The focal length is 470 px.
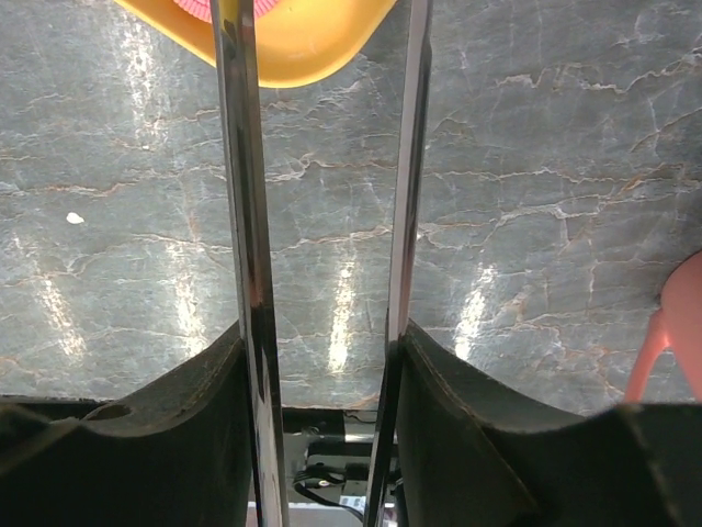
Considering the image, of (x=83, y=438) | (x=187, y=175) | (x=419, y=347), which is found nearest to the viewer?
(x=83, y=438)

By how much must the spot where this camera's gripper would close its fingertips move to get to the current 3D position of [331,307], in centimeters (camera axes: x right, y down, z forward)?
(-0.2, 0.6, 10.5)

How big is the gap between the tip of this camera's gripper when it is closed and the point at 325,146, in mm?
77

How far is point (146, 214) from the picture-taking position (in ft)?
0.69

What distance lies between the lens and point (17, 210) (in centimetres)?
20.5

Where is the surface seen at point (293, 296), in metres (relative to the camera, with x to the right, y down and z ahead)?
(-0.030, 0.018, 0.248)

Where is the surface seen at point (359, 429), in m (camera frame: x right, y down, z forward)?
(0.006, 0.120, 0.341)

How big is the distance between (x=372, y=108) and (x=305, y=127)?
27mm

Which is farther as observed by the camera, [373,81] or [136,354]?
[136,354]

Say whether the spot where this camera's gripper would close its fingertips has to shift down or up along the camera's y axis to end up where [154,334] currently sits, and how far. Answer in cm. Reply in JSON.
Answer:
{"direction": "down", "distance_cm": 2.2}

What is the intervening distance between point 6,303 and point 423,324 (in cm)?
22.6

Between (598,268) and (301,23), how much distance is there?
0.18 m

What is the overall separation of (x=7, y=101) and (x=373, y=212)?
151mm

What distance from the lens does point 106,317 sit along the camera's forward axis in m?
0.25

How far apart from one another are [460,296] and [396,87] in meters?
0.12

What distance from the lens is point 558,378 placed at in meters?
0.30

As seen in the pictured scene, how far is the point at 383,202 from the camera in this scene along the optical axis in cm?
21.1

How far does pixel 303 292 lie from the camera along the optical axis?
0.25 meters

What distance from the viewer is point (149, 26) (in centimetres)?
15.8

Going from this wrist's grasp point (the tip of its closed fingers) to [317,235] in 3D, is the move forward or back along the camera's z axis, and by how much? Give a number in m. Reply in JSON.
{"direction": "forward", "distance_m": 0.072}

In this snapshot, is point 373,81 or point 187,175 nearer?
point 373,81

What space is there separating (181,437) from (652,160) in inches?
8.45

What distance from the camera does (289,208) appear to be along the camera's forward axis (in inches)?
8.28

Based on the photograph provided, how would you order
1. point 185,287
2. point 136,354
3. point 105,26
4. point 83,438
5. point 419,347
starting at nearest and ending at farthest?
1. point 83,438
2. point 419,347
3. point 105,26
4. point 185,287
5. point 136,354

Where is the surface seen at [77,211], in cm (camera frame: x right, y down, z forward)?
(-12.3, -2.3, 20.7)

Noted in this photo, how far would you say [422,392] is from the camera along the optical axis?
8.6 cm

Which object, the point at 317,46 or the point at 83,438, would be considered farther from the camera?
the point at 317,46
